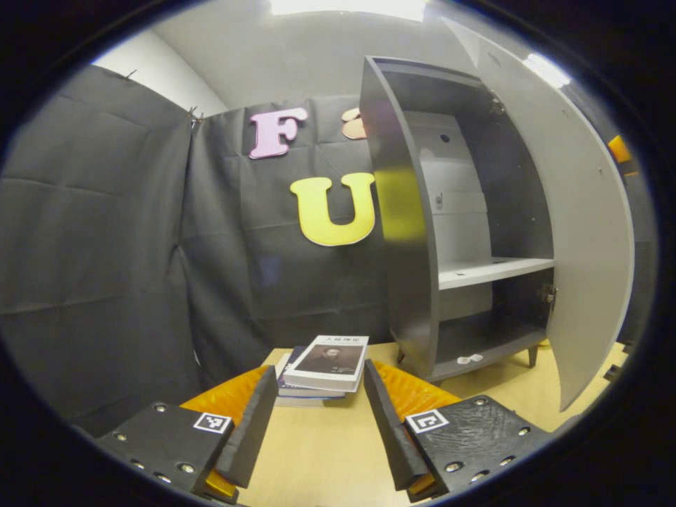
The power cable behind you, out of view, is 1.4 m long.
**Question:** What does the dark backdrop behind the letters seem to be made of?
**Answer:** It seems to be made of black fabric.

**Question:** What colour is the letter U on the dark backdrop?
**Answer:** Yellow

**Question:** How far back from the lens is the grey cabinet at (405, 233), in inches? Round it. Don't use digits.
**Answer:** Nineteen inches

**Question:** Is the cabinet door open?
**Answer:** Yes, the cabinet door is open.

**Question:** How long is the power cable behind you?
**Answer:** The power cable is 1.4 m long.

